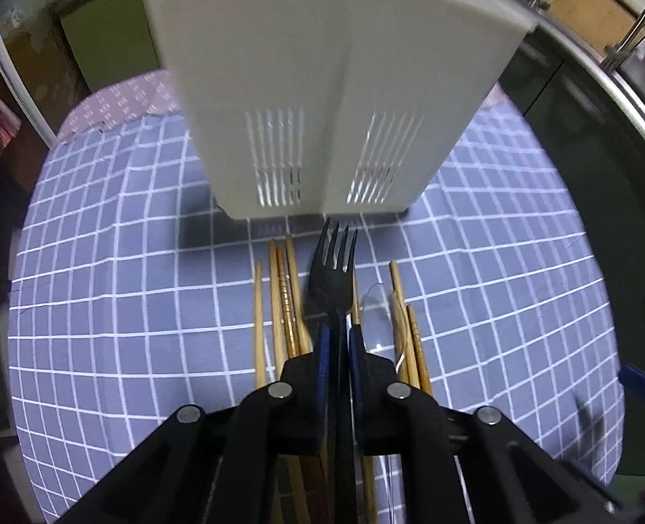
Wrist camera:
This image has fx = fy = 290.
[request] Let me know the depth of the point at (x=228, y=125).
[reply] 11.2 centimetres
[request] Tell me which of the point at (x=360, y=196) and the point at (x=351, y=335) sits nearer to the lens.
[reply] the point at (x=351, y=335)
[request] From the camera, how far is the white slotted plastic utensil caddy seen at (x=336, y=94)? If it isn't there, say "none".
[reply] 10.1 centimetres
